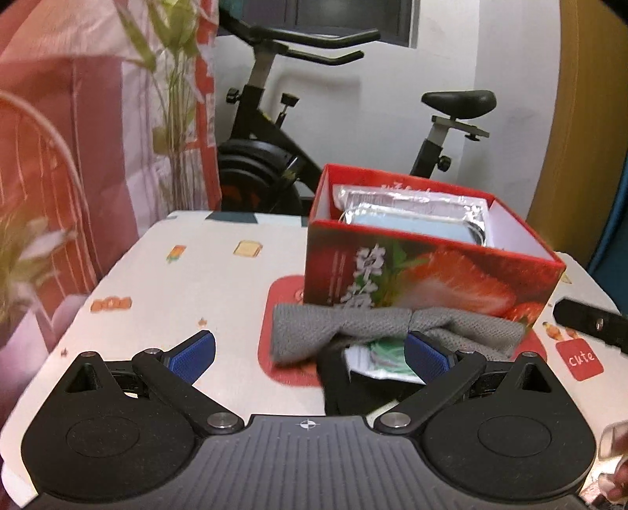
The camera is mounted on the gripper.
* **deeper of the spot at x=353, y=84 and the table at x=188, y=282:** spot at x=353, y=84
* **camera-to-spot at x=503, y=478 distance (mm):** 33
* **distant one of the spot at x=172, y=316, the spot at x=116, y=337:** spot at x=172, y=316
* **the spot at x=503, y=478 ↔ the table at x=188, y=282 distance (mm):** 394
* **the spot at x=389, y=105 depth (from camera) (mm):** 996
* **the spot at x=389, y=105–the spot at x=95, y=310 distance (mm):** 1134
* **the spot at x=95, y=310 distance to camera (mm):** 302
